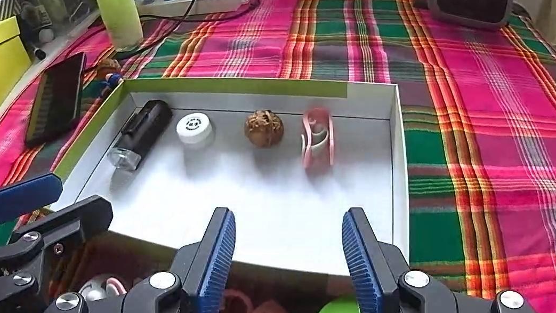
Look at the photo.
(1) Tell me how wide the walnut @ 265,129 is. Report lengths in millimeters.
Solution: ~28 mm
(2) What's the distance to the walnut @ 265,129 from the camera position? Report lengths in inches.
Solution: ~9 in
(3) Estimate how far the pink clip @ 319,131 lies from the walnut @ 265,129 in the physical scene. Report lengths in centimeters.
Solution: ~4 cm
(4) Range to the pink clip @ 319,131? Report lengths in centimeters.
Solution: ~24 cm
